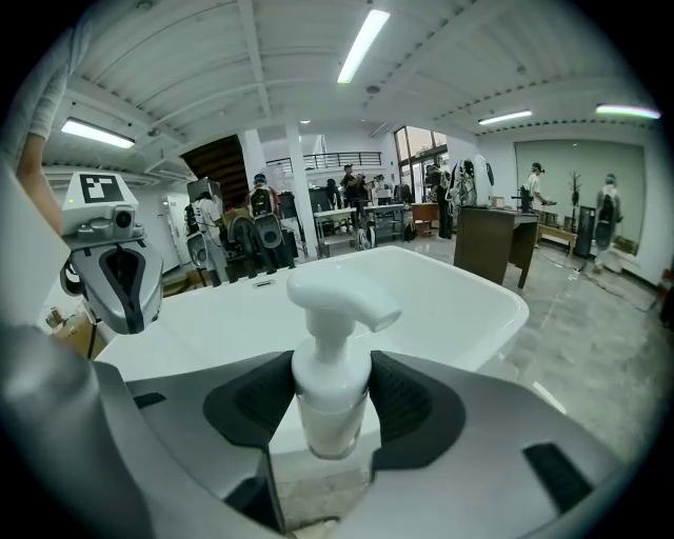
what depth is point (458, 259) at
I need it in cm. 112.5
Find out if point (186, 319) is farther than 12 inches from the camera Yes
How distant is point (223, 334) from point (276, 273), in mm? 450
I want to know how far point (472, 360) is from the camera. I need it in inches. 14.4
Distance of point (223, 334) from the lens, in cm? 72.4
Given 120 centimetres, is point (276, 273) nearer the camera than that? Yes
